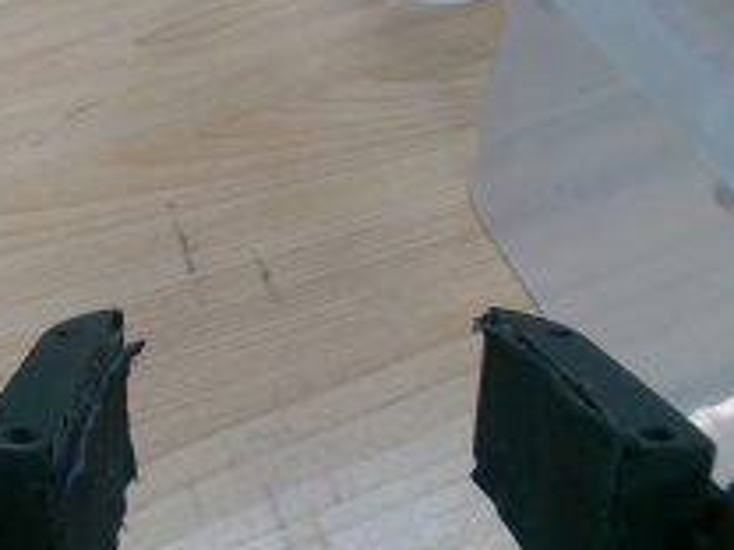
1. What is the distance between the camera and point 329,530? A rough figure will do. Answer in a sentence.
Judging by eye, point 329,530 is 8 inches from the camera.
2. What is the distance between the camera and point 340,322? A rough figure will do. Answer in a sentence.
From the lens, point 340,322 is about 9 inches away.
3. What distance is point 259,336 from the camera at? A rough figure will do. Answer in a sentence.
Point 259,336 appears at a camera distance of 9 inches.
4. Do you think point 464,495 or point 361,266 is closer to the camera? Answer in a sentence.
For point 464,495 versus point 361,266, closer to the camera is point 464,495.
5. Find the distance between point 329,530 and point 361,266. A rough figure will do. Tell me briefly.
Straight-line distance, point 329,530 to point 361,266: 3 inches.
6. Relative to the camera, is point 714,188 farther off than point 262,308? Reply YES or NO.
NO
